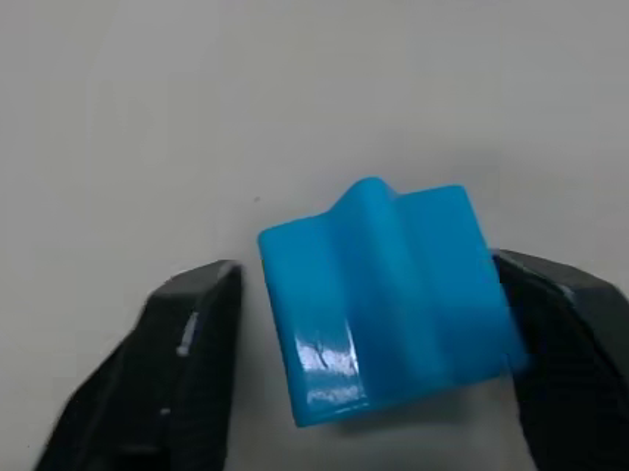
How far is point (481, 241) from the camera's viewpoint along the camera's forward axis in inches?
3.47

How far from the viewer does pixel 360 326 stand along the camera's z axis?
8.2 cm

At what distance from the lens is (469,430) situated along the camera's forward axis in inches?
3.56

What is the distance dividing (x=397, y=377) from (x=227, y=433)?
0.099 feet

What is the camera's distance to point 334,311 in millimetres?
85

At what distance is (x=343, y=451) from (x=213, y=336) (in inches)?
1.10

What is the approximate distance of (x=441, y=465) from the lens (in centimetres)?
8.9

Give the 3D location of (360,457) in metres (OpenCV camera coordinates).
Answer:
(0.007, 0.035, 0.090)

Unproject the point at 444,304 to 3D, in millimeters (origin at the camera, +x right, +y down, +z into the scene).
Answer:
(19, 10, 83)

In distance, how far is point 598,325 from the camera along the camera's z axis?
0.07 m

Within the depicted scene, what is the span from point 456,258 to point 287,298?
0.085 ft

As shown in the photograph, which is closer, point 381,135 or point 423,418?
point 423,418

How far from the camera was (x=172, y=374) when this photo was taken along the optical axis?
0.224 feet

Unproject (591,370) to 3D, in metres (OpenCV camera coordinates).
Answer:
(0.032, 0.016, 0.067)

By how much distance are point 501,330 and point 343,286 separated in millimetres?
24

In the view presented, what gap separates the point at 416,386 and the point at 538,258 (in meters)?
0.04

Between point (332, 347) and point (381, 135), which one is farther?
point (381, 135)

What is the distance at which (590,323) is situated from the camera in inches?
2.78

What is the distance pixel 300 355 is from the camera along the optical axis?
8.5 cm

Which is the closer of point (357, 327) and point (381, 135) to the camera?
point (357, 327)

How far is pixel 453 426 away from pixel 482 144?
52 mm
